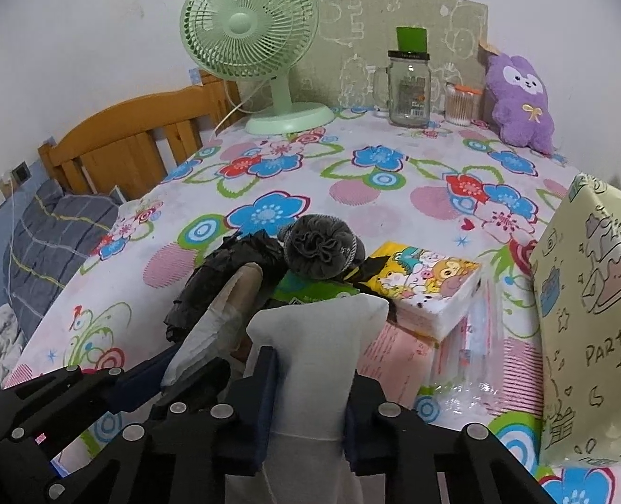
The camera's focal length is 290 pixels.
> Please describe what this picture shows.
A black gripper holds whitish material above a table with a floral covering, on which various household items are placed, with a bed featuring a wooden headboard at the left.
> Quick sanity check: the point @ (315, 336) more than 20 centimeters out from the camera? Answer yes or no.
no
> Give the 3D distance separating the point @ (315, 336) and the cartoon-printed tissue pack @ (429, 285). (in cm) Number only.
7.9
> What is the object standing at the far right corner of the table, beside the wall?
It is a purple plush toy with a yellow bow.
> How far is the point at (452, 367) from where the picture was taken in cm? Number only.
13.5
> Distance of the cartoon-printed tissue pack @ (429, 285) from the lens in cm? Number only.
14.6
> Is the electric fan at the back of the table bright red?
No, the fan is light green.
